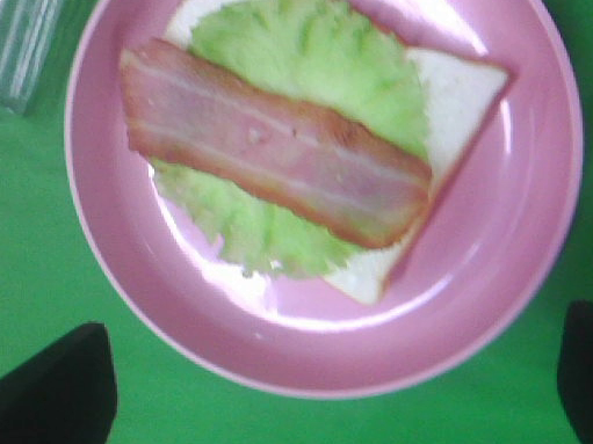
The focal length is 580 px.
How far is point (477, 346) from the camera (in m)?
0.22
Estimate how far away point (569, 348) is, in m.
0.12
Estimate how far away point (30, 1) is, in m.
0.28
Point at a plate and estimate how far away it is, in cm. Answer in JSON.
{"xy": [282, 335], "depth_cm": 26.2}
